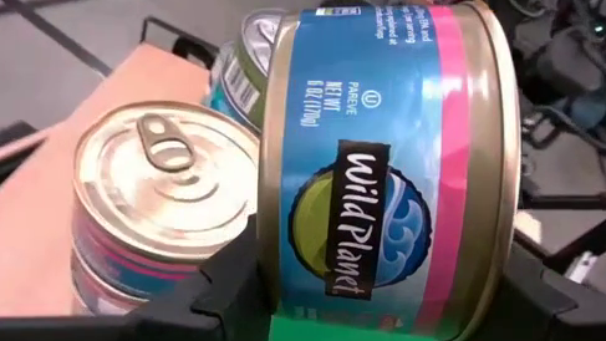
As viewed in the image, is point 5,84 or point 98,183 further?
point 5,84

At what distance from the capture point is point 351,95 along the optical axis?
81 mm

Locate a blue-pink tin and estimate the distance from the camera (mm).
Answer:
(382,164), 79 mm

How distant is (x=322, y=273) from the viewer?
0.086 meters

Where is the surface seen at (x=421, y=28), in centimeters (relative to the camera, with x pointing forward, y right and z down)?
(8.6, 2.6, -3.1)

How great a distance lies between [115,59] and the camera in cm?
188.6

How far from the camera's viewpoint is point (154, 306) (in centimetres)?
6.2

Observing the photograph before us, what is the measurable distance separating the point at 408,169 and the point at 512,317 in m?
0.031

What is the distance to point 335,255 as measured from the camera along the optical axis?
84mm

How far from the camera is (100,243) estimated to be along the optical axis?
0.159 meters

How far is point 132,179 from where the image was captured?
16.7 centimetres

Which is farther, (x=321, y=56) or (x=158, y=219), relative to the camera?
(x=158, y=219)

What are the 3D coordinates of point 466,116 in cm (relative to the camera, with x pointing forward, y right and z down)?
(7.7, 3.2, -1.1)

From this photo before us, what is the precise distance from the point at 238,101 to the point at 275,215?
0.161 metres

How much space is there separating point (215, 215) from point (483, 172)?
0.120m

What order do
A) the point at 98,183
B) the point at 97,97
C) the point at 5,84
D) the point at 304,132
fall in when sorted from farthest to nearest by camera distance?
1. the point at 5,84
2. the point at 97,97
3. the point at 98,183
4. the point at 304,132

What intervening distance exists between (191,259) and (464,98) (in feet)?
0.393

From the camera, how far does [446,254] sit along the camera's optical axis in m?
0.080
